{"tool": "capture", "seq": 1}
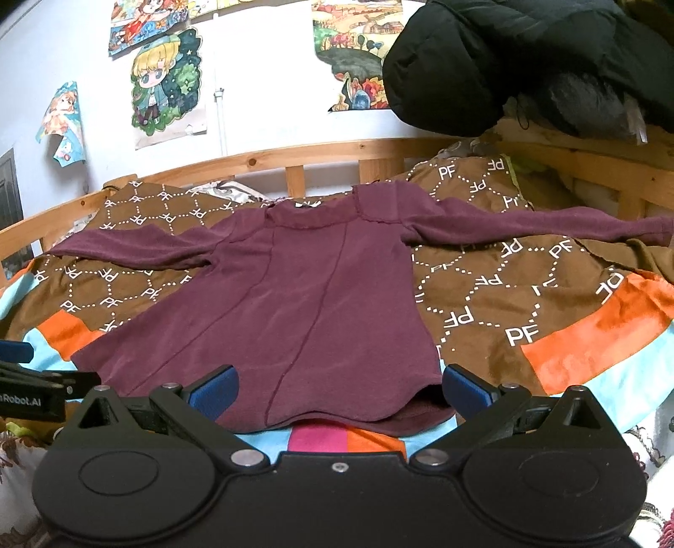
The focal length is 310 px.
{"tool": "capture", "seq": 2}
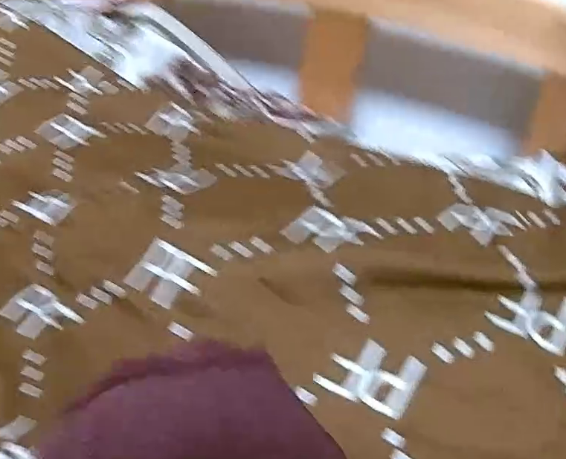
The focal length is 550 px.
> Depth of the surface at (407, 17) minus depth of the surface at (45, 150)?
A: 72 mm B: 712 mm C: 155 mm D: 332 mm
A
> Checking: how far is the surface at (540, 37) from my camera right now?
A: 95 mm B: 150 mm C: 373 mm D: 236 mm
C
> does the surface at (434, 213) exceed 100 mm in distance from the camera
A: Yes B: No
A
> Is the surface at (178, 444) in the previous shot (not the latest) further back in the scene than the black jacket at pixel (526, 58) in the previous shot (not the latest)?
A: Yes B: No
B
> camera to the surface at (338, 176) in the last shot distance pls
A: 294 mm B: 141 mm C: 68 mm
A
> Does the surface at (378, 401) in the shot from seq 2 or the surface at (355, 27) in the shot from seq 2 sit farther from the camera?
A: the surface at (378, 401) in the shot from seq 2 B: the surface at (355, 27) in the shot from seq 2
B
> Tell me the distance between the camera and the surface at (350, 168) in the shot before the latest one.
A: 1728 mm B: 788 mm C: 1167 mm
B
